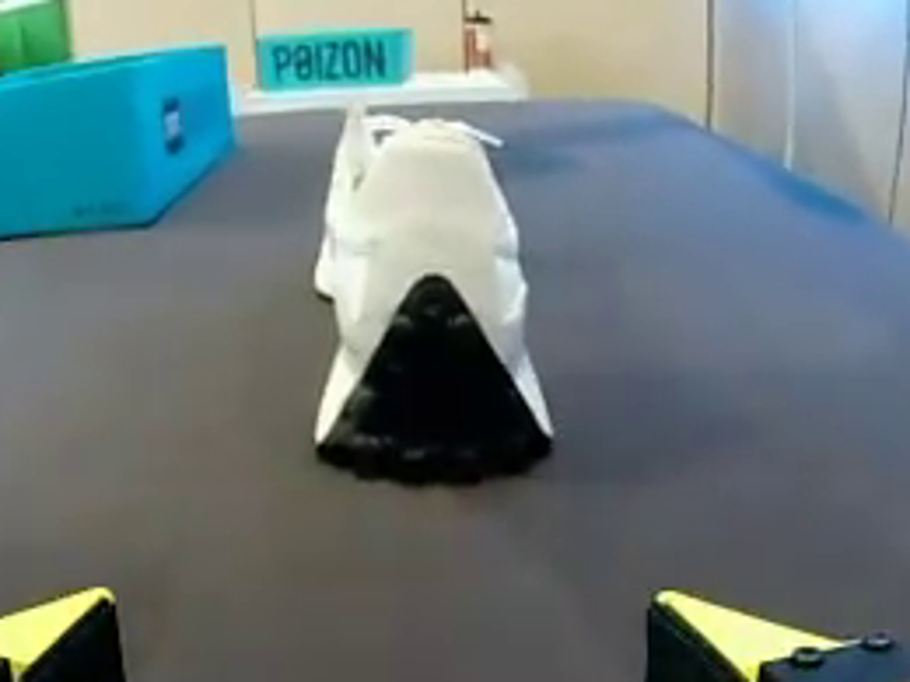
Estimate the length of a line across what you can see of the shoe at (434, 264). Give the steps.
Real size ~ 12.9 cm
Edges: (434, 120), (434, 480)
Size in pixels = 480 - 120 = 360 px
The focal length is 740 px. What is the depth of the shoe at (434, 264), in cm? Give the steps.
Distance from the camera = focal length * real size / size in pixels = 740 * 12.9 / 360 = 26.5 cm
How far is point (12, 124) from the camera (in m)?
0.570
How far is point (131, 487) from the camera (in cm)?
27.6
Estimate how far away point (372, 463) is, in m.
0.278
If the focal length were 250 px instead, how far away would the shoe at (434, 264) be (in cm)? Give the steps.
Distance from the camera = focal length * real size / size in pixels = 250 * 12.9 / 360 = 9.0 cm
